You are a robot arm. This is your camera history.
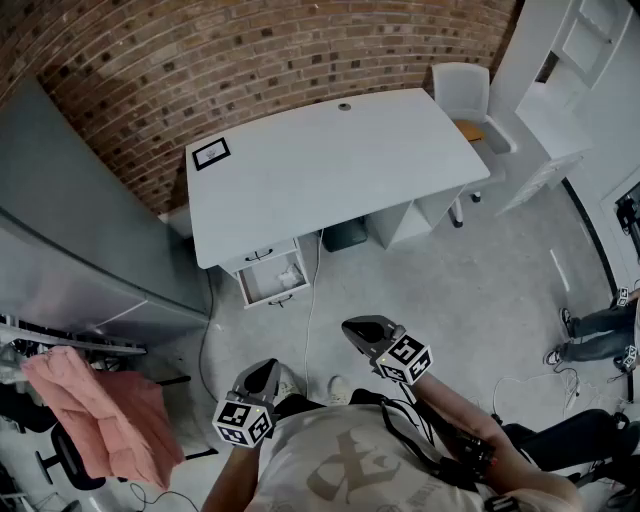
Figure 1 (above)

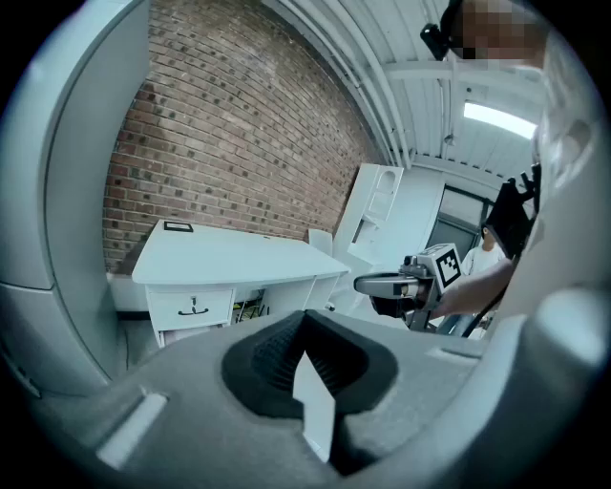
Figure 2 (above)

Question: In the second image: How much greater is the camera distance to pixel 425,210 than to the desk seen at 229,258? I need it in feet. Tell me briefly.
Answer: Around 5.4 ft, I think.

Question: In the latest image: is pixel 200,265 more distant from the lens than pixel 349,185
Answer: no

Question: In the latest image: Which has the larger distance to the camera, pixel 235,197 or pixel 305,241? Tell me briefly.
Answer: Pixel 305,241, by depth.

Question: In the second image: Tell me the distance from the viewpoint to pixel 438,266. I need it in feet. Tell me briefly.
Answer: It's 0.6 ft away.

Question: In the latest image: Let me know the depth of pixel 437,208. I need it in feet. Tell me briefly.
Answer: Depth: 6.9 ft.

